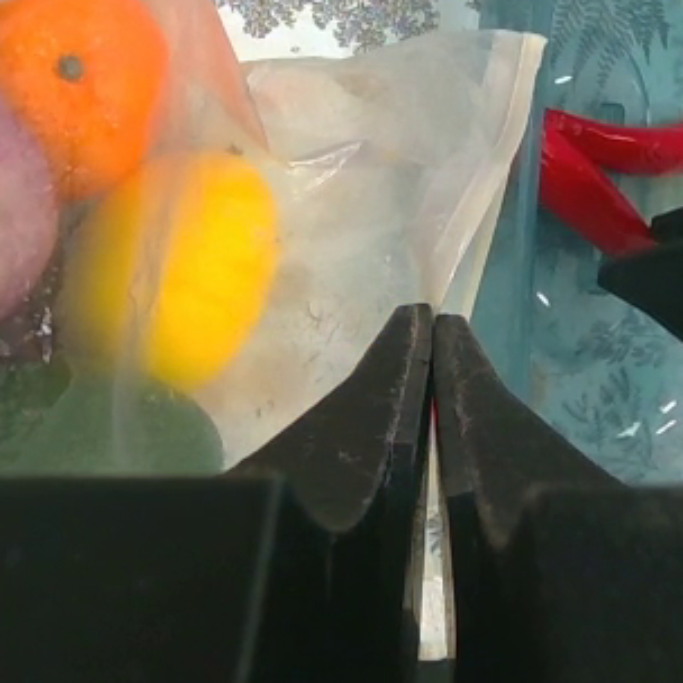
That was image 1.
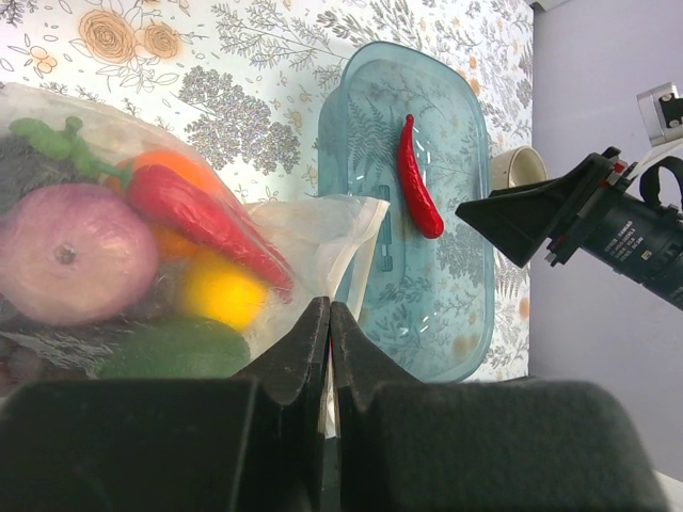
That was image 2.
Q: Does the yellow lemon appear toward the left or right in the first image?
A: Left.
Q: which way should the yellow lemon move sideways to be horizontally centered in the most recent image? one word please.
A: Right.
